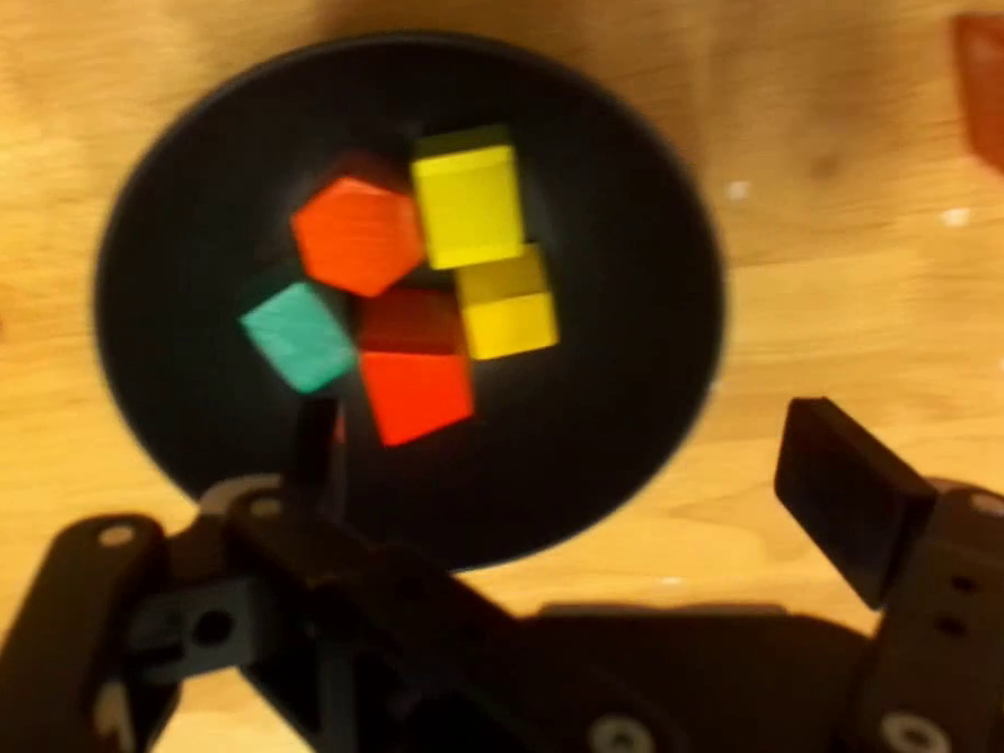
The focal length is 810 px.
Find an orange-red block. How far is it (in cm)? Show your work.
Pixel: (357, 237)
Opposite edges: (307, 274), (410, 197)
Span in pixels = √((410 − 307)² + (274 − 197)²) = 129 px
Real span ≈ 4.0 cm
Depth = focal length × real span / span in pixels = 810 × 4.0 / 129 = 25.1 cm
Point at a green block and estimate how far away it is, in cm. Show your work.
Pixel: (300, 336)
Opposite edges: (271, 297), (331, 381)
Span in pixels = √((331 − 271)² + (381 − 297)²) = 103 px
Real span ≈ 3.4 cm
Depth = focal length × real span / span in pixels = 810 × 3.4 / 103 = 26.7 cm
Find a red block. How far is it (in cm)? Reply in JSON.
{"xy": [418, 393], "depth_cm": 25.5}
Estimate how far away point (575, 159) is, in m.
0.238
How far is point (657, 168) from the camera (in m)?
0.204
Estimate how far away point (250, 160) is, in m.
0.250
